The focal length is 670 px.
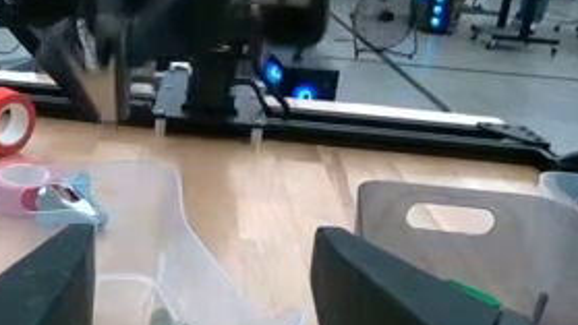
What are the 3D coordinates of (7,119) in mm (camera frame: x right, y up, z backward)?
(-275, 43, -622)

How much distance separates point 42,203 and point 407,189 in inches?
10.45

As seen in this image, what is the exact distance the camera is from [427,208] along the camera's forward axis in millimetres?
520

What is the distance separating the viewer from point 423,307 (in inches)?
3.17

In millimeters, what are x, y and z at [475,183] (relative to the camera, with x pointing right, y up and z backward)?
(183, -20, -734)

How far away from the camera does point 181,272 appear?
0.43m

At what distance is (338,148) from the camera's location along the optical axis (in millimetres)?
777

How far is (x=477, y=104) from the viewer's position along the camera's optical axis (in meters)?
3.69

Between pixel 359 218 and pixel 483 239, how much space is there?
86 mm

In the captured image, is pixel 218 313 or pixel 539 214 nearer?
pixel 218 313

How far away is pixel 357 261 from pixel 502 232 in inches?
16.02

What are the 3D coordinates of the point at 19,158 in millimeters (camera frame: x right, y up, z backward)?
(-257, 4, -611)

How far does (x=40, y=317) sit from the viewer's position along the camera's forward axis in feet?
0.23

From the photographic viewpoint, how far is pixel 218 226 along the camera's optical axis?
1.801ft

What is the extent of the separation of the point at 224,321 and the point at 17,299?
0.30m

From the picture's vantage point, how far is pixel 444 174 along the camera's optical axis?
74.0 cm

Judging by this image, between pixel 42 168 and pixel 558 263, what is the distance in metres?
0.38

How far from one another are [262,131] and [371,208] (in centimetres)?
31.7

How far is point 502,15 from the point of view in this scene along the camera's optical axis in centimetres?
517.0
